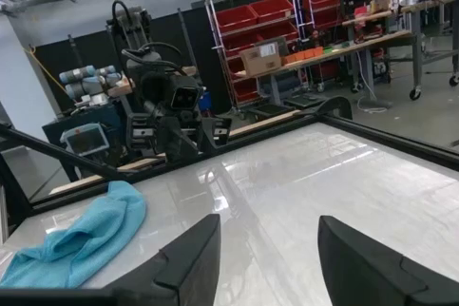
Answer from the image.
[INFO] the towel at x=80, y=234 approach-axis distance ahead of gripper: 12.1 inches.
[INFO] fingertip-to-towel lateral offset: 10.3 inches to the left.
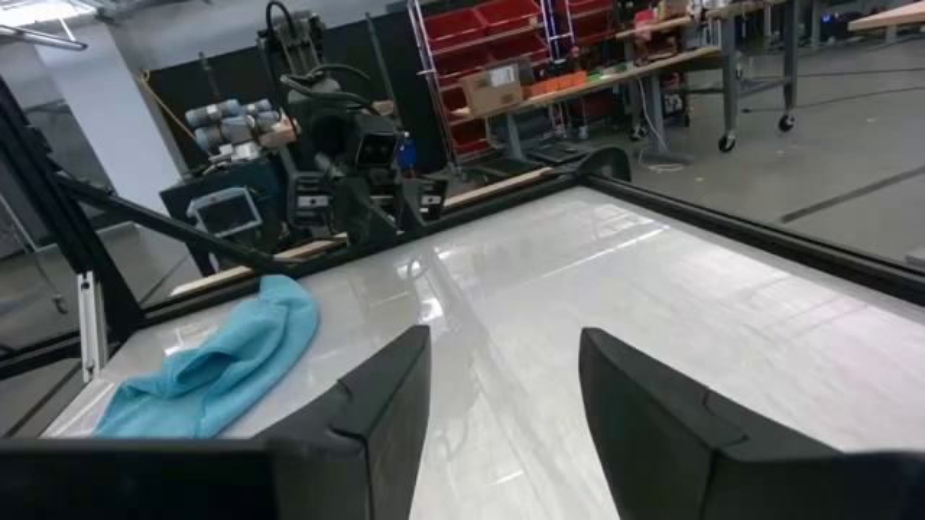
[INFO] the towel at x=234, y=364 approach-axis distance ahead of gripper: 11.5 inches.
[INFO] fingertip-to-towel at x=234, y=364 lateral offset: 9.3 inches to the left.
